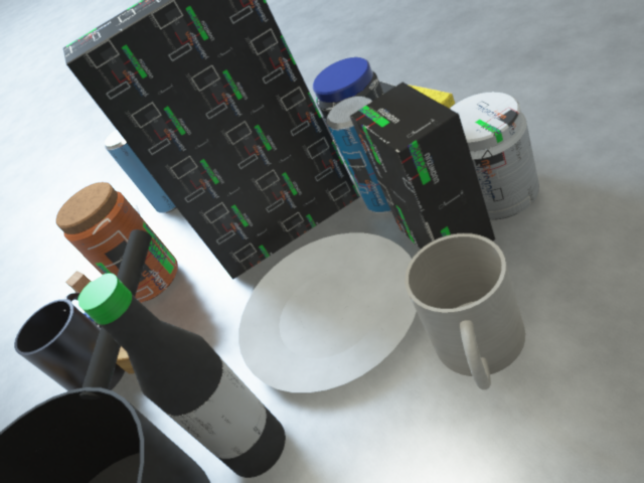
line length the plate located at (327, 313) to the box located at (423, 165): 193 millimeters
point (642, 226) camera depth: 530 millimeters
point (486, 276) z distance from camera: 507 millimeters
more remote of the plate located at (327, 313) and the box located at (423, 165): The plate
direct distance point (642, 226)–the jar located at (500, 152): 145 millimeters
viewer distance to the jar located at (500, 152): 540 millimeters
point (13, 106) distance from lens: 1606 millimeters
